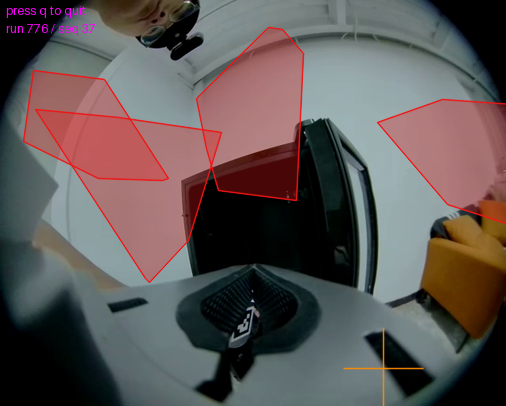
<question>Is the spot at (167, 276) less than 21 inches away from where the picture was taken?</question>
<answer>no</answer>
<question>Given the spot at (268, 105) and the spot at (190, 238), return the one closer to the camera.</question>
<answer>the spot at (190, 238)</answer>
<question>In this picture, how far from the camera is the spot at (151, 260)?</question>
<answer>around 23.9 inches</answer>
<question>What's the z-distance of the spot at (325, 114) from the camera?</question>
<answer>around 26.4 inches</answer>
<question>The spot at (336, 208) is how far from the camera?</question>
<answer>around 5.9 inches</answer>
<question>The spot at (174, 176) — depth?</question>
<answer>around 34.9 inches</answer>
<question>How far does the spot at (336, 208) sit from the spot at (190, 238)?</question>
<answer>around 14.0 inches</answer>
